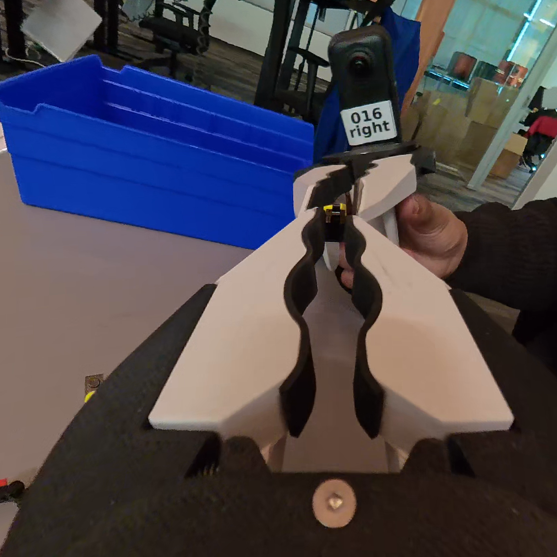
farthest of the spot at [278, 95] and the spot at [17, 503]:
the spot at [278, 95]
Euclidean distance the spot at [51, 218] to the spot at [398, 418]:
38.6 cm
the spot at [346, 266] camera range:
25.9 cm
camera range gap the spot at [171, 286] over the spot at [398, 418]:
26.8 cm
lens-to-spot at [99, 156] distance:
34.1 cm
